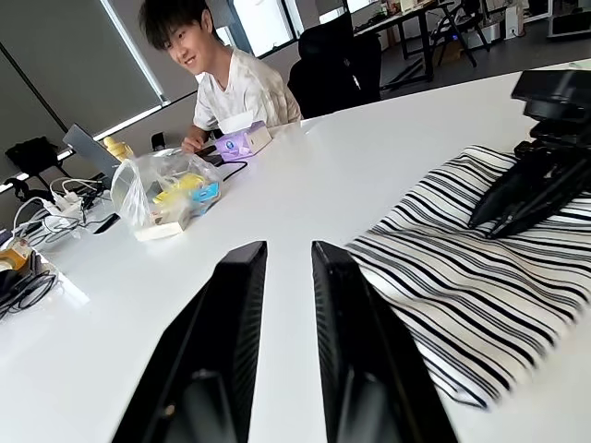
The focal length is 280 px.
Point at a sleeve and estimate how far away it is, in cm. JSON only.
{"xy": [204, 119], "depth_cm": 112.8}
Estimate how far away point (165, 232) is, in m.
0.51
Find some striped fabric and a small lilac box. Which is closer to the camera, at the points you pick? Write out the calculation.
Striped fabric: pixel (487, 306), depth ≈ 18.0 cm
Small lilac box: pixel (243, 143), depth ≈ 75.6 cm
Depths: 18.0 < 75.6
Closer: striped fabric
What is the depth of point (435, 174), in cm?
30.4
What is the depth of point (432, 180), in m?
0.30
